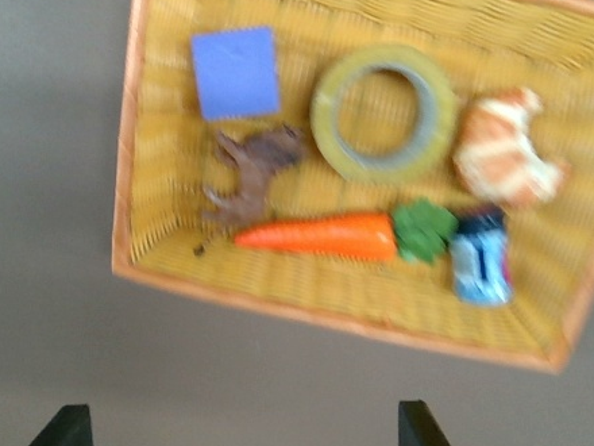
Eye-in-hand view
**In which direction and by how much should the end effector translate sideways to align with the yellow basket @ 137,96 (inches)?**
3.8 inches left

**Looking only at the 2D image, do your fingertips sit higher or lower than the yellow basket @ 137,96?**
lower

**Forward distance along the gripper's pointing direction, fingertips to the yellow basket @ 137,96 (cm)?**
25.1 centimeters

